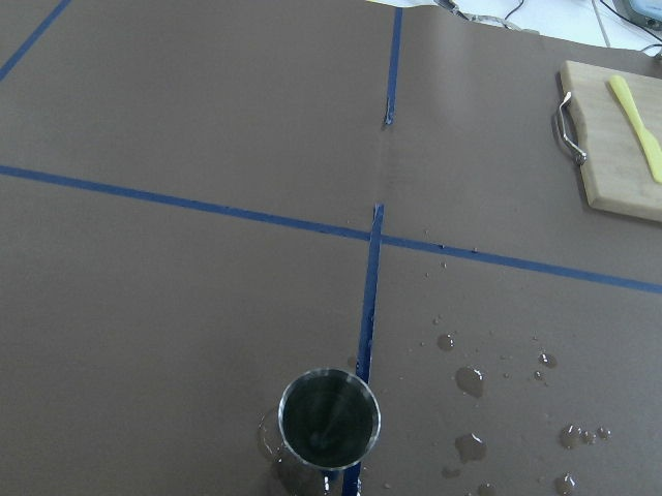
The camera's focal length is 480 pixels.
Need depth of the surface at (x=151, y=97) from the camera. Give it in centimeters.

In this image, the depth of the surface at (x=151, y=97) is roughly 49.9 centimeters.

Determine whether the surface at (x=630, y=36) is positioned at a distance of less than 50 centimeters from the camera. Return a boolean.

False

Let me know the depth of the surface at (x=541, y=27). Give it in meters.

The surface at (x=541, y=27) lies at roughly 0.880 meters from the camera.

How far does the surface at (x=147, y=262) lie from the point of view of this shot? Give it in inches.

The distance between the lens and the surface at (x=147, y=262) is 15.3 inches.

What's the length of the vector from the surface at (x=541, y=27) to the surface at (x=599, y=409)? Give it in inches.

In the real scene, the surface at (x=541, y=27) and the surface at (x=599, y=409) are separated by 30.0 inches, point to point.

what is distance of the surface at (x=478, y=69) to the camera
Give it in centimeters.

The z-distance from the camera to the surface at (x=478, y=69) is 59.5 centimeters.

